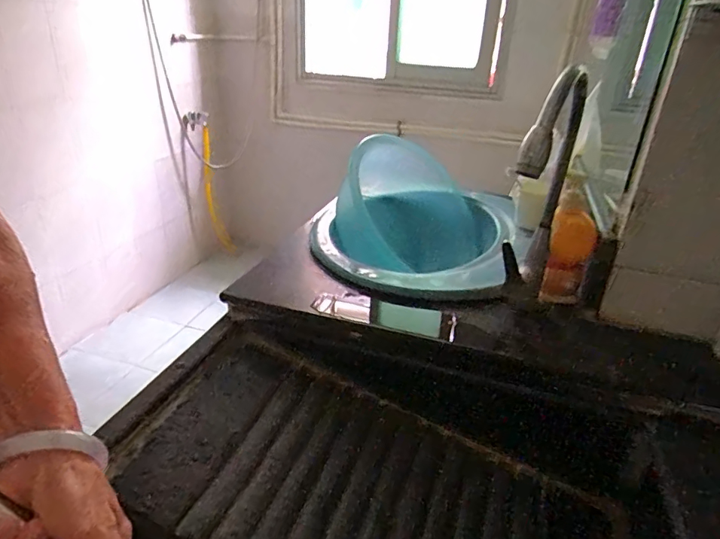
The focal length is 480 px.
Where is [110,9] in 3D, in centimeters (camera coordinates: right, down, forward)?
(-89.7, -93.5, 172.7)

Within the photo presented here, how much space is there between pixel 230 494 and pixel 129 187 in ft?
6.142

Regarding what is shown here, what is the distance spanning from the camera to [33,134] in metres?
1.877

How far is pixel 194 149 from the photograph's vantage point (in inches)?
84.70

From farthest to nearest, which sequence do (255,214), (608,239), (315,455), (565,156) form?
(255,214) → (565,156) → (608,239) → (315,455)

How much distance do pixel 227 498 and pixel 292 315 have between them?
25.3 cm

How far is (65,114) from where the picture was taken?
1.867m

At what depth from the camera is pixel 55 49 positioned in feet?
5.720

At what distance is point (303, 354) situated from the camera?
671 millimetres

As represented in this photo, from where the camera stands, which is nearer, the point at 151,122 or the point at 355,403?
the point at 355,403

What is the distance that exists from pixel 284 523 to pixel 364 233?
0.645 m

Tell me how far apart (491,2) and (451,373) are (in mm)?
1413

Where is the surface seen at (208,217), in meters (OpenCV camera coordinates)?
(-0.693, -0.240, 2.205)

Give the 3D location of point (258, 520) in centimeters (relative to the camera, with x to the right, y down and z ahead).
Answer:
(-10.5, 26.0, 49.7)

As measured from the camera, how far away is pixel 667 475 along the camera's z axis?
53.6 cm

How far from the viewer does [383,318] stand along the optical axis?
0.723 meters

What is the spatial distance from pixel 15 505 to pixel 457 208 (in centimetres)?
91.2

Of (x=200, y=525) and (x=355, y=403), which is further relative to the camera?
(x=355, y=403)

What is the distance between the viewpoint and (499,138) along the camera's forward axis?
1952 mm

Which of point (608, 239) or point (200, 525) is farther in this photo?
point (608, 239)

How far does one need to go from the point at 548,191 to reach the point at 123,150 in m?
1.782

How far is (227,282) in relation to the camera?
2.198 metres

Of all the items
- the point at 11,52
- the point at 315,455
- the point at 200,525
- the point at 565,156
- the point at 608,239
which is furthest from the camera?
the point at 11,52
